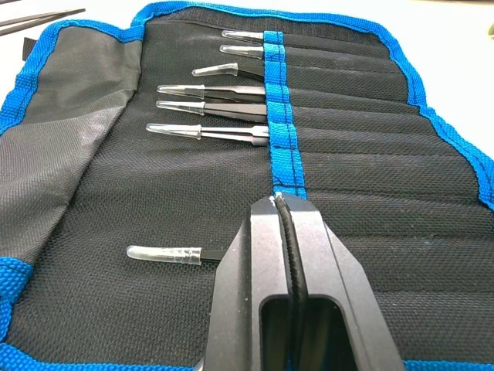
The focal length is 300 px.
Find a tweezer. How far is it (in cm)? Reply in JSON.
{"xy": [251, 94], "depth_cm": 16.7}
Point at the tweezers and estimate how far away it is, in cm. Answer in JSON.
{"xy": [256, 135], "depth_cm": 14.6}
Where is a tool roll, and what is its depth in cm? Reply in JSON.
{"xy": [93, 185], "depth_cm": 12.5}
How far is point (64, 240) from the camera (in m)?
0.113
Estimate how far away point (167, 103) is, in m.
0.162
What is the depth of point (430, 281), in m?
0.105
